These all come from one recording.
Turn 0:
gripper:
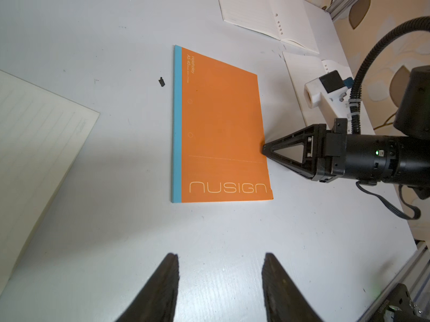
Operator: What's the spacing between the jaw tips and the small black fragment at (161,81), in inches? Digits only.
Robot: 8.7
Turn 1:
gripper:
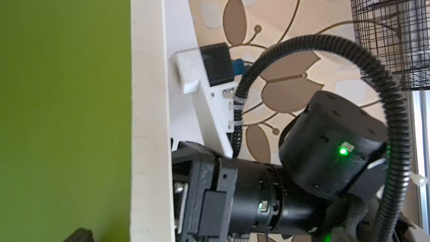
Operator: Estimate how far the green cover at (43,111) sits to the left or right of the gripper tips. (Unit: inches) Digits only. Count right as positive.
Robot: -3.3
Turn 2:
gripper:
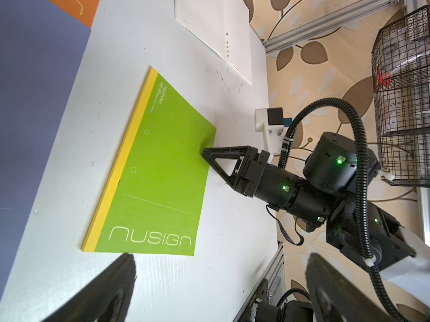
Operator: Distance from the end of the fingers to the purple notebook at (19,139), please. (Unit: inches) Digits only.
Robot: 6.8
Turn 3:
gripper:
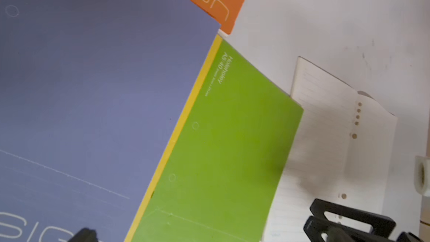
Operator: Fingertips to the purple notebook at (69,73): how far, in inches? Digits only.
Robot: 5.6
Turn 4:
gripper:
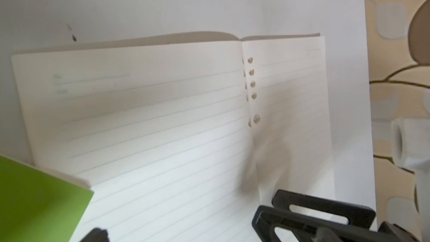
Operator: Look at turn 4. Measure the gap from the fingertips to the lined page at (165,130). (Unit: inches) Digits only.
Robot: 2.9
